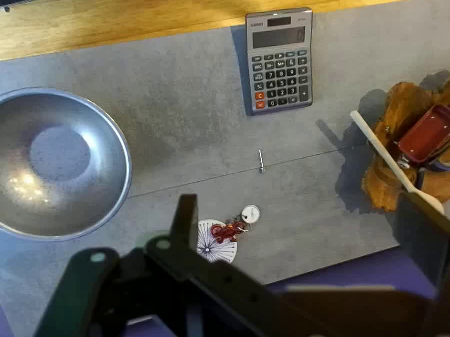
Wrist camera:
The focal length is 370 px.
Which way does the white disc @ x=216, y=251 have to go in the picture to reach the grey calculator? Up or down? up
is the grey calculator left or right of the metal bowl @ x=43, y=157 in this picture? right
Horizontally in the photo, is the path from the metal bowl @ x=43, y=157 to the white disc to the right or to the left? right
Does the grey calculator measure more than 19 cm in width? no
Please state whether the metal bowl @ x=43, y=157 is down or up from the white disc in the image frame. up
